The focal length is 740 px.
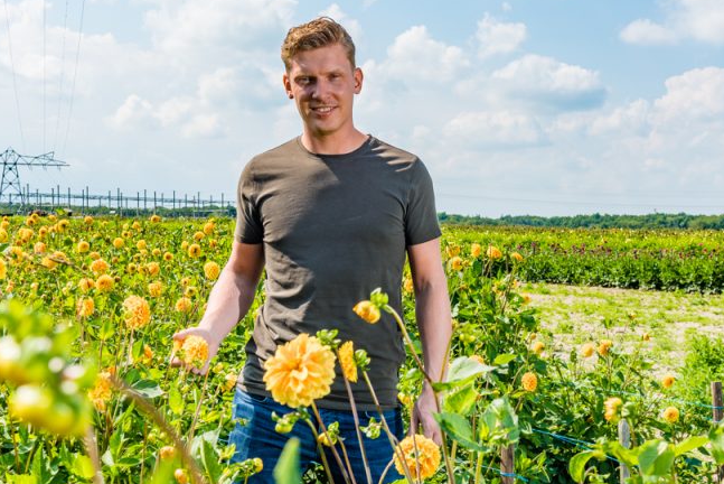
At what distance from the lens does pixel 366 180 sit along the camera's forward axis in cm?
200

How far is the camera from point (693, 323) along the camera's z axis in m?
11.4

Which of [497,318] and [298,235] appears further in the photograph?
[497,318]

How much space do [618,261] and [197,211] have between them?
2235cm

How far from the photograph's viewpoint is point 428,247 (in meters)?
2.08

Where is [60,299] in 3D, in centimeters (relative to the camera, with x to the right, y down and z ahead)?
(-118, 23, 282)

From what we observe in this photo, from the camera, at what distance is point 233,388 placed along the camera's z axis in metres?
2.25

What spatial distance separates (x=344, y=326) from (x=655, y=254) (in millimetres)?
19362

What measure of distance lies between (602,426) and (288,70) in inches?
97.0

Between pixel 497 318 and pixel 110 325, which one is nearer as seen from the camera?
pixel 110 325

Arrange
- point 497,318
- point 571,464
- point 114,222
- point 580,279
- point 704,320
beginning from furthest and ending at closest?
1. point 580,279
2. point 704,320
3. point 114,222
4. point 497,318
5. point 571,464

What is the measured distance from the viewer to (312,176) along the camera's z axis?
2021 mm

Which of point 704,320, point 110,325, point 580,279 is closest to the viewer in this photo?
point 110,325

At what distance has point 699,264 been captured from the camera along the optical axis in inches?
674

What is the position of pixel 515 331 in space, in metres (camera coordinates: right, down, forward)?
(0.77, 0.45, 3.90)

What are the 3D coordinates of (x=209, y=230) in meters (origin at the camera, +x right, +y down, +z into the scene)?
(-0.98, -0.08, 4.68)

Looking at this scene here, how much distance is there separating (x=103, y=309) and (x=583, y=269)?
17.8m

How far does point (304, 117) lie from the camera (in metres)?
2.00

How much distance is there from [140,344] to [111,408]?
34 cm

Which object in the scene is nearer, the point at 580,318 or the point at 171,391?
the point at 171,391

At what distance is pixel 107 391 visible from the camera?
1130mm

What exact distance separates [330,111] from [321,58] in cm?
14

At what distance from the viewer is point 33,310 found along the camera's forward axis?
276 mm
